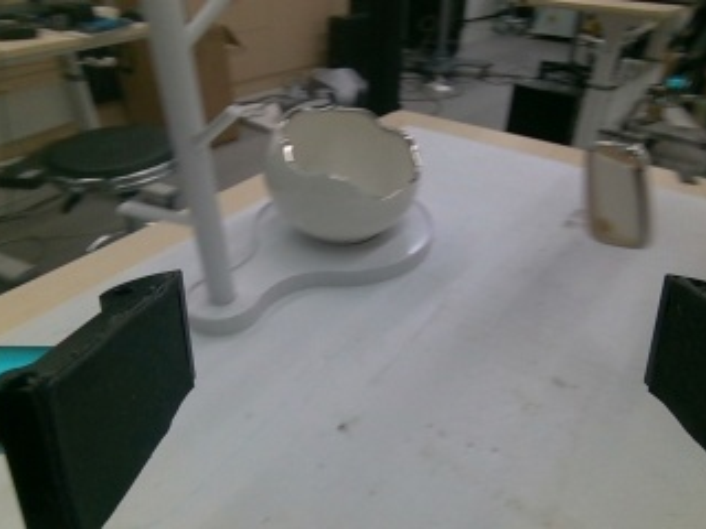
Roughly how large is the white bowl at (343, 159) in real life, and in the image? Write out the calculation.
Real size ≈ 13.2 cm
Edges: (265, 175), (418, 175)
Size in pixels = 418 − 265 = 153 px
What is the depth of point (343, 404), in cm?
29.7
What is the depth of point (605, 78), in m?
1.82
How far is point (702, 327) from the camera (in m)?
0.08
